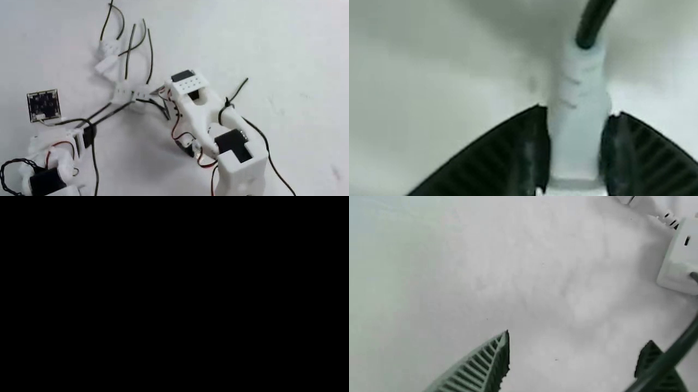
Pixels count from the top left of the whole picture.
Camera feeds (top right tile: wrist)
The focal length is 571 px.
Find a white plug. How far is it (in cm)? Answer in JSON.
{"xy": [575, 101], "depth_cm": 11.9}
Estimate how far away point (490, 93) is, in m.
0.138
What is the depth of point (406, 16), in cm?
11.9
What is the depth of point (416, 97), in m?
0.146
